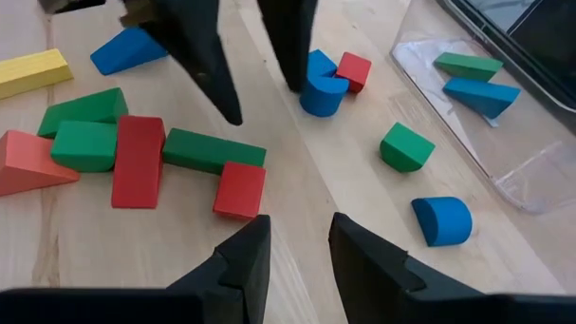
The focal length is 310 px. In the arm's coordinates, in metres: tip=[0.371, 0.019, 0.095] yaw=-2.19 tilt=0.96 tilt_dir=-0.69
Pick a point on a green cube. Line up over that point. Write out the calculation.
Green cube: at (406, 149)
Where the gripper would land: (276, 293)
Offset right in the image ≈ 0.106 m
Offset up in the image ≈ 0.110 m
Image right, in the arm's axes = (cos(yaw), sin(yaw)) = (cos(-2.19), sin(-2.19)) = (-0.580, -0.814)
Image up, in the arm's axes = (-sin(yaw), cos(yaw)) = (0.814, -0.580)
Move = offset right × image right + offset up × image up = 0.106 × (-0.580, -0.814) + 0.110 × (0.814, -0.580) = (0.028, -0.150) m
New position = tip + move = (0.371, 0.019) + (0.028, -0.150) = (0.399, -0.131) m
Length of the move = √(0.028² + (-0.150)²) = 0.153 m
Lined up before moving (within 0.02 m)? 0.153 ≥ 0.02, so no
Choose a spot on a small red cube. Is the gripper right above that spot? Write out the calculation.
Small red cube: at (353, 68)
Where the gripper would land: (276, 293)
Offset right in the image ≈ 0.073 m
Offset up in the image ≈ 0.201 m
Image right, in the arm's axes = (cos(yaw), sin(yaw)) = (cos(-2.19), sin(-2.19)) = (-0.580, -0.814)
Image up, in the arm's axes = (-sin(yaw), cos(yaw)) = (0.814, -0.580)
Move = offset right × image right + offset up × image up = 0.073 × (-0.580, -0.814) + 0.201 × (0.814, -0.580) = (0.121, -0.176) m
New position = tip + move = (0.371, 0.019) + (0.121, -0.176) = (0.492, -0.157) m
Length of the move = √(0.121² + (-0.176)²) = 0.214 m
Lined up (within 0.02 m)? 0.214 ≥ 0.02, so no
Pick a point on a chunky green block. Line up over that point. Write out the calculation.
Chunky green block: at (98, 107)
Where the gripper would land: (276, 293)
Offset right in the image ≈ -0.135 m
Offset up in the image ≈ 0.121 m
Image right, in the arm's axes = (cos(yaw), sin(yaw)) = (cos(-2.19), sin(-2.19)) = (-0.580, -0.814)
Image up, in the arm's axes = (-sin(yaw), cos(yaw)) = (0.814, -0.580)
Move = offset right × image right + offset up × image up = -0.135 × (-0.580, -0.814) + 0.121 × (0.814, -0.580) = (0.177, 0.040) m
New position = tip + move = (0.371, 0.019) + (0.177, 0.040) = (0.548, 0.059) m
Length of the move = √(0.177² + 0.040²) = 0.181 m
Lined up before moving (within 0.02 m)? 0.181 ≥ 0.02, so no
